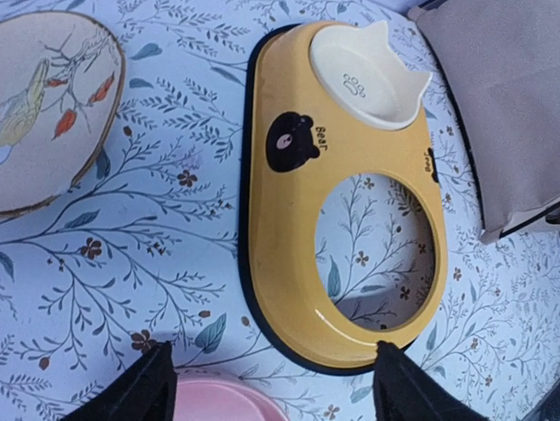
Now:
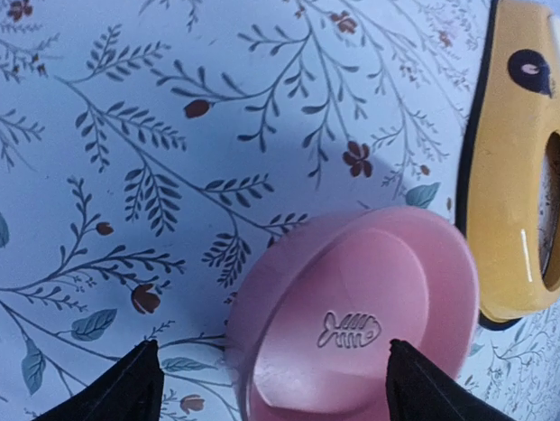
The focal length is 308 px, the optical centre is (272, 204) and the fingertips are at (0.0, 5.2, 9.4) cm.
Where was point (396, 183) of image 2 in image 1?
[182, 340]
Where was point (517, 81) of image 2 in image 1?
[273, 168]
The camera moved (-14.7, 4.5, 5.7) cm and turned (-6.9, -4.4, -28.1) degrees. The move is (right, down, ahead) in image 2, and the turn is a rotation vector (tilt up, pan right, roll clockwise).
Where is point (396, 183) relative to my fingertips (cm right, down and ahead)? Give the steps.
Same point in image 1: (182, 340)
Lens distortion: too large to triangulate
Depth by eye: about 15.5 cm
Right of the camera: about 6.6 cm
Down from the camera: about -1.1 cm
From the fingertips = (right, down, depth) - fingertips = (6.6, -1.1, 15.5) - (0.0, 5.2, 9.4) = (6.6, -6.3, 6.1) cm
Would closing now pinch that exact spot? no
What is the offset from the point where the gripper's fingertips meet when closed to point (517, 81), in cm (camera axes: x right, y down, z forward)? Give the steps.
Same point in image 1: (273, 168)
Lens distortion: too large to triangulate
Depth by eye: about 16.9 cm
Right of the camera: about 18.5 cm
Down from the camera: about -9.3 cm
From the fingertips = (right, down, depth) - fingertips = (18.5, -9.3, 16.9) - (0.0, 5.2, 9.4) = (18.5, -14.5, 7.5) cm
Would closing now pinch that exact spot? no
